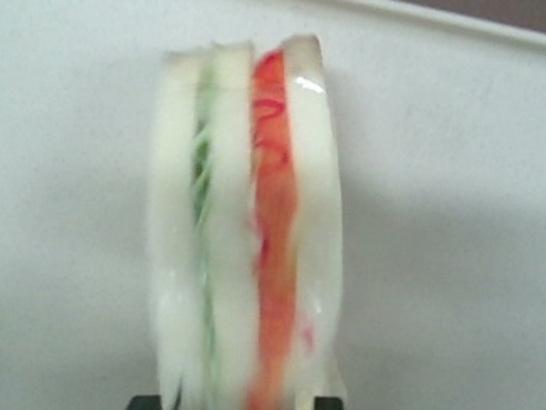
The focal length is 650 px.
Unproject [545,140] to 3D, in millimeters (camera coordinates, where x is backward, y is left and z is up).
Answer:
(-227, -96, 23)

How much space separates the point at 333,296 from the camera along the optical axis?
0.528 ft

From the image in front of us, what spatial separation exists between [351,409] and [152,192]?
0.130m

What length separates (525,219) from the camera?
232mm

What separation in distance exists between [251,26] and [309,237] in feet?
0.302

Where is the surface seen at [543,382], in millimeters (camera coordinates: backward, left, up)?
(-244, -103, -68)

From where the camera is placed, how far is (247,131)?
0.529 ft

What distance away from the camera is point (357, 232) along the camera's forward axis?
0.233 meters

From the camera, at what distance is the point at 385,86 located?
0.732 ft

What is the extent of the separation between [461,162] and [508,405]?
9.7 centimetres

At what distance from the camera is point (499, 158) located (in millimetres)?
228

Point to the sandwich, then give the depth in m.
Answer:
[251, 246], 0.159 m

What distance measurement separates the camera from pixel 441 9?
0.717 ft

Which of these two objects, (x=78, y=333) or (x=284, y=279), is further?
(x=78, y=333)

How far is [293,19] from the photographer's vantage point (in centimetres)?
21.9

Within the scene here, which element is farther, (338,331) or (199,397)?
(338,331)

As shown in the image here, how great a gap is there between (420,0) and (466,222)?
0.078 meters
